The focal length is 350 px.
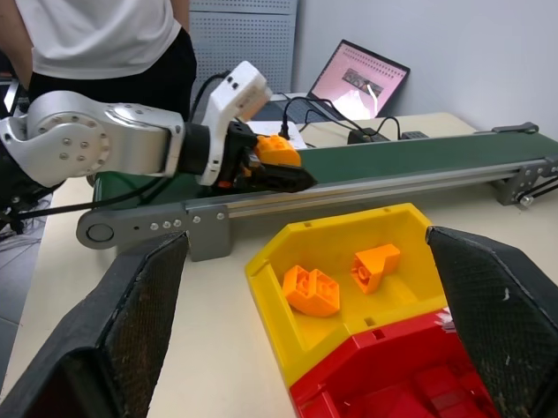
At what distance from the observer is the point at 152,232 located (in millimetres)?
333

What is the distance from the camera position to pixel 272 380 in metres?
0.28

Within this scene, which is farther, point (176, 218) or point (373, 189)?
point (373, 189)

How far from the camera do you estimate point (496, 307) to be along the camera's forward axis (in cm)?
7.2

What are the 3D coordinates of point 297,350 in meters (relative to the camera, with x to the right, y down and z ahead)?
(0.014, 0.108, 0.264)

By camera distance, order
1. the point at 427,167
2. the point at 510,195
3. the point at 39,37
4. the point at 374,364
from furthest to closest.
the point at 39,37, the point at 510,195, the point at 427,167, the point at 374,364

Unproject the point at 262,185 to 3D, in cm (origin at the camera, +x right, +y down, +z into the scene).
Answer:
(-1.6, -2.3, 34.2)

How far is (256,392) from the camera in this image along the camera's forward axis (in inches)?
10.83

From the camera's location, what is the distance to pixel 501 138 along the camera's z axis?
1.808 ft

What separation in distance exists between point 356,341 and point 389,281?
0.549ft

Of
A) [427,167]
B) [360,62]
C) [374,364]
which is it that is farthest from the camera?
[360,62]

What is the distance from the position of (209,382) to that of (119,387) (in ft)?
0.81

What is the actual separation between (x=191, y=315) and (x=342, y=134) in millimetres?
500

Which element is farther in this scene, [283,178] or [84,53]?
[84,53]

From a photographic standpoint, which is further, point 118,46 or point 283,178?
point 118,46

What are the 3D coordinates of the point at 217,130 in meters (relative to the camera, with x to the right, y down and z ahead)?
(-0.055, -0.071, 0.311)

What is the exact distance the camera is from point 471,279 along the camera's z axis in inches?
3.19

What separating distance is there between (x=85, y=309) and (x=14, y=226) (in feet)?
0.96

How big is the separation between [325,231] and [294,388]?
0.15m

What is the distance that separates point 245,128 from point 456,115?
2.290 feet

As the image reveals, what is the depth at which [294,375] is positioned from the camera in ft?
0.80

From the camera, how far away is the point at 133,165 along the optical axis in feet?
0.97

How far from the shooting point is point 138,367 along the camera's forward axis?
6.7cm
